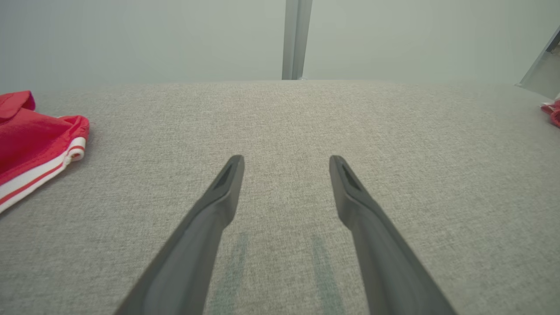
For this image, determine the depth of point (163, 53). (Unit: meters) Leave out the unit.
0.509
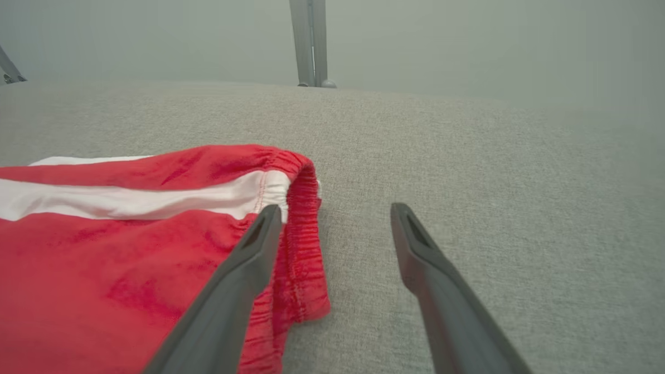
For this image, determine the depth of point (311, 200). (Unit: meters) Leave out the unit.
0.166
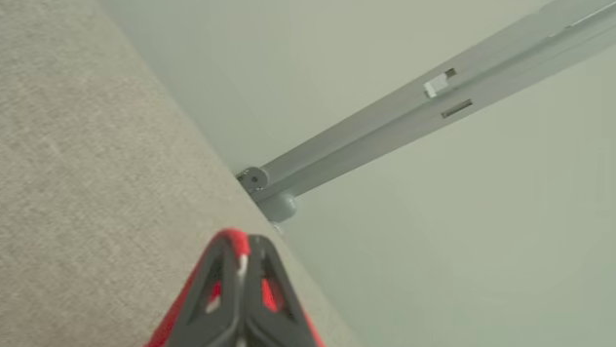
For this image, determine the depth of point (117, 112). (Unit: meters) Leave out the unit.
0.236
